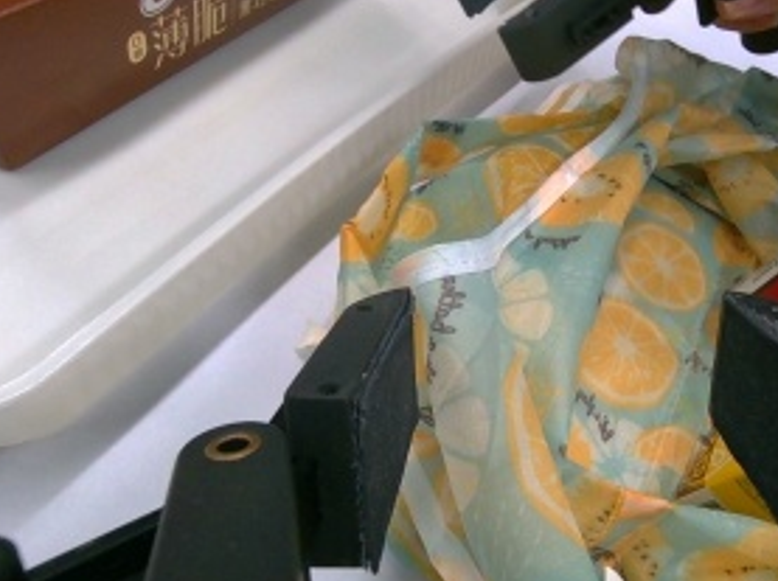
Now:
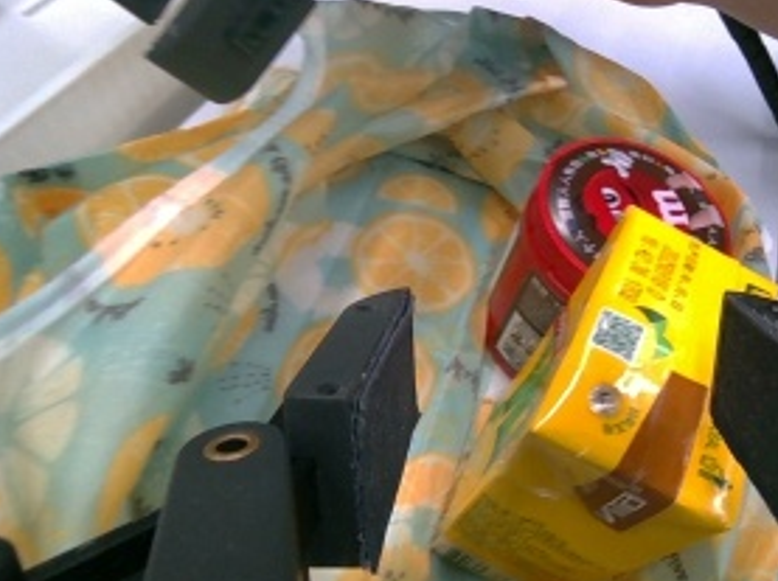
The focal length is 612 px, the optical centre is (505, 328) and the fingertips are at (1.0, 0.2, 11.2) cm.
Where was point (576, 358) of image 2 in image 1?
out of view
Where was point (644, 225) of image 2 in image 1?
out of view
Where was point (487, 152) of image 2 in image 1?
[735, 188]
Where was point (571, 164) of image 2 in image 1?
out of view
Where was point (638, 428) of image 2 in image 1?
out of view
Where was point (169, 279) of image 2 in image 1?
[595, 226]
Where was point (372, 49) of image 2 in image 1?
[674, 83]
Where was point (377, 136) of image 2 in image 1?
[673, 152]
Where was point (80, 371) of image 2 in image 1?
[542, 278]
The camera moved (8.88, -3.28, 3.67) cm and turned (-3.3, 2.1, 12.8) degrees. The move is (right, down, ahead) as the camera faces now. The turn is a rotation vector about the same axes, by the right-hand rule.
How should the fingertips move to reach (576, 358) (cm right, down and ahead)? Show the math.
Match in image 1: out of view, so can't triangulate
Depth ≈ 11.6 cm
Right of the camera = (x - centre x) · depth / focal length = (576 - 505) · 11.6 / 612 = 1.3 cm
Down from the camera = (y - centre y) · depth / focal length = (358 - 328) · 11.6 / 612 = 0.6 cm
Offset = (right, down, depth) - fingertips = (1.3, 0.6, 11.6) - (1.0, 0.2, 11.2) = (0.3, 0.4, 0.4) cm
Between the fingers? yes
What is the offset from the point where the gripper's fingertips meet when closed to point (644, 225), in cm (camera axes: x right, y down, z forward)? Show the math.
Match in image 1: out of view, so can't triangulate
Depth ≈ 13.9 cm
Right of the camera = (x - centre x) · depth / focal length = (644 - 505) · 13.9 / 612 = 3.2 cm
Down from the camera = (y - centre y) · depth / focal length = (225 - 328) · 13.9 / 612 = -2.3 cm
Offset = (right, down, depth) - fingertips = (3.2, -2.3, 13.9) - (1.0, 0.2, 11.2) = (2.2, -2.5, 2.7) cm
Between the fingers? no
